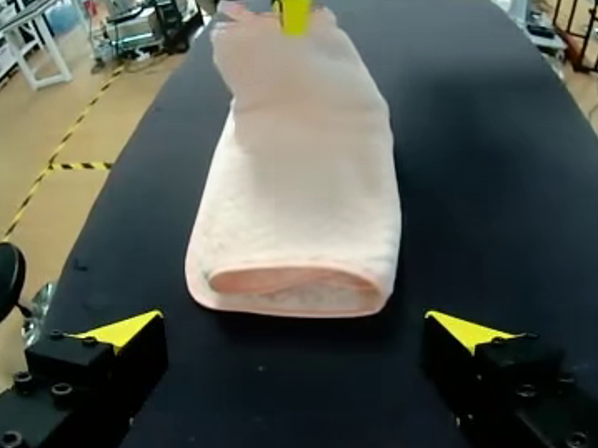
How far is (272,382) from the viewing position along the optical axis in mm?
265

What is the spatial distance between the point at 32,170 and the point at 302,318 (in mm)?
2083

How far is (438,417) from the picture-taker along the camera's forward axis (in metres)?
0.231

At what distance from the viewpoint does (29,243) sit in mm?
1326

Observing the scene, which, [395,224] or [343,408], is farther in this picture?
[395,224]

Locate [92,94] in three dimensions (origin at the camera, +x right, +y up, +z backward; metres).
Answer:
(-1.414, 0.854, -1.991)

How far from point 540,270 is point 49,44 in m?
2.944

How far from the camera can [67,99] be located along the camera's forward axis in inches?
79.63

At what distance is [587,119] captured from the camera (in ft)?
1.266

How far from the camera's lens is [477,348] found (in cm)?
8.4

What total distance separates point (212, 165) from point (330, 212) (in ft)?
0.584

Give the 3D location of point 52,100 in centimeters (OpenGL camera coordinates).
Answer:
(-185.8, 87.6, -206.0)

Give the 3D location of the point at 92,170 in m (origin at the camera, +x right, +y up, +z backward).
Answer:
(-1.036, 0.245, -1.542)

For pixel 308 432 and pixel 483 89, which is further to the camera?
pixel 483 89

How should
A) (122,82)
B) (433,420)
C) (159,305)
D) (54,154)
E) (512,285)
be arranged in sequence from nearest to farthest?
(433,420), (512,285), (159,305), (54,154), (122,82)

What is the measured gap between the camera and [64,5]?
2842 millimetres

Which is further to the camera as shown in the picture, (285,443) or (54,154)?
(54,154)

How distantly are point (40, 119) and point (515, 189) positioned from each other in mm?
2714

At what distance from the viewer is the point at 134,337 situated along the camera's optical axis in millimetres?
88

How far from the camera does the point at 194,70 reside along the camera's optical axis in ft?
1.830

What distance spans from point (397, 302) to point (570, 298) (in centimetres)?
17.8

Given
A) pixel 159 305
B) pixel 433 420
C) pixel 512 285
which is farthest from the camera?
pixel 159 305

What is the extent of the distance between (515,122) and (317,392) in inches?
16.00
